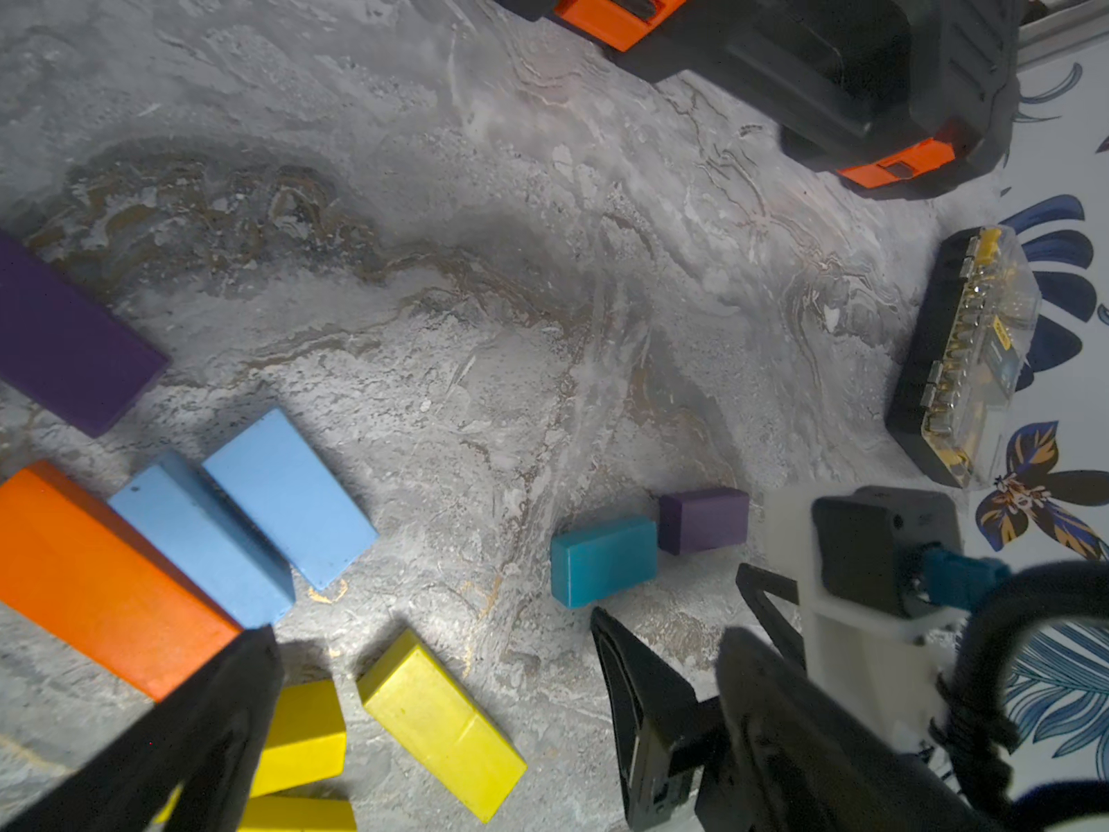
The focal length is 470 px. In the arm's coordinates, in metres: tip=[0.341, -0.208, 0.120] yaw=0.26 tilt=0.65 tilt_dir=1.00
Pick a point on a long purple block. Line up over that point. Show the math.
Long purple block: pixel (10, 317)
Where the gripper would land: (377, 527)
Gap right in the picture ≈ -0.097 m
Gap up in the picture ≈ 0.069 m
Picture right, in the arm's axes = (cos(yaw), sin(yaw)) = (cos(0.26), sin(0.26)) = (0.966, 0.257)
Picture up, in the arm's axes = (-sin(yaw), cos(yaw)) = (-0.257, 0.966)
Move = gap right × picture right + gap up × picture up = -0.097 × (0.966, 0.257) + 0.069 × (-0.257, 0.966) = (-0.111, 0.042) m
Target = tip + move = (0.341, -0.208) + (-0.111, 0.042) = (0.230, -0.166) m
Distance to move = √((-0.111)² + 0.042²) = 0.119 m
Lined up to begin with (within 0.02 m)? 0.119 ≥ 0.02, so no
